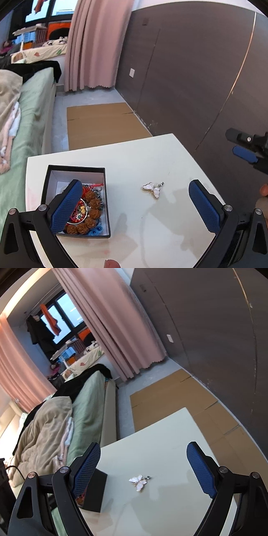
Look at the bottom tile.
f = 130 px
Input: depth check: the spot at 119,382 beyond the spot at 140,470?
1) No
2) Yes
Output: 2) Yes
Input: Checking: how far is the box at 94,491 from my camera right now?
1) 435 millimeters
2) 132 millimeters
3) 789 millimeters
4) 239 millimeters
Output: 4) 239 millimeters
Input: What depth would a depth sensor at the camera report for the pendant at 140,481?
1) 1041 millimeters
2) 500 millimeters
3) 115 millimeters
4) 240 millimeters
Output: 4) 240 millimeters
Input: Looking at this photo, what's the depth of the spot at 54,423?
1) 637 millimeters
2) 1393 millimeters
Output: 1) 637 millimeters
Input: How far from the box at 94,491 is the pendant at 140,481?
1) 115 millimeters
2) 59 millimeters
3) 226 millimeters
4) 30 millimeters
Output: 1) 115 millimeters
